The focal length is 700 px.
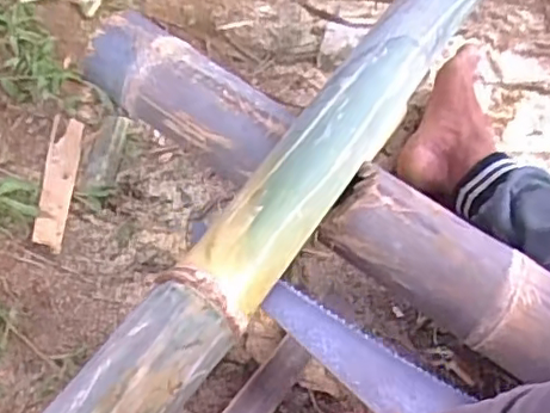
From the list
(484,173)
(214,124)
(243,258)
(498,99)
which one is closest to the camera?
(243,258)

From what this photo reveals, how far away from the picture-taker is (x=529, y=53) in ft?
3.620

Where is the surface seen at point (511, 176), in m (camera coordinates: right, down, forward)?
(0.261, -0.034, 0.792)

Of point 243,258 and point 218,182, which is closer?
point 243,258

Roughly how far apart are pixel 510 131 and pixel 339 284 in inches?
14.56

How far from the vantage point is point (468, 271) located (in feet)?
2.154

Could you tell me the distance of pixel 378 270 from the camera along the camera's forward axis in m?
0.678

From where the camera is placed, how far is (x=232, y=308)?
22.02 inches

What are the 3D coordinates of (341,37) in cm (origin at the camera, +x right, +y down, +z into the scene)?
(9.7, -24.5, 102.8)

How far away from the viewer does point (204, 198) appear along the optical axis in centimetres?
82.6

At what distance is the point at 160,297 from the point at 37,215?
29.2 cm

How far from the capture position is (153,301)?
54.3cm

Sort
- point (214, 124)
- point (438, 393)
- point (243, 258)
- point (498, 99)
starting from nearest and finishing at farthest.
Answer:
point (243, 258), point (438, 393), point (214, 124), point (498, 99)

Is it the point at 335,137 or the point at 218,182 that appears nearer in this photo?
the point at 335,137

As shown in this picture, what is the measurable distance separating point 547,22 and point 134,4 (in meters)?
0.666

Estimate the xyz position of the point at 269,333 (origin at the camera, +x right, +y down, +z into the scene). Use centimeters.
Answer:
(-0.6, 13.0, 72.1)

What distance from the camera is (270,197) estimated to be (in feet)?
1.984

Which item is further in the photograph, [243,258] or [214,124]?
[214,124]

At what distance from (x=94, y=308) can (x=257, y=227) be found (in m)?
0.242

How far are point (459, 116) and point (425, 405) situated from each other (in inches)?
14.90

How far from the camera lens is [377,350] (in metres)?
0.644

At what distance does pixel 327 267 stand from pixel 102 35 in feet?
1.147

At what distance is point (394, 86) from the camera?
2.327ft
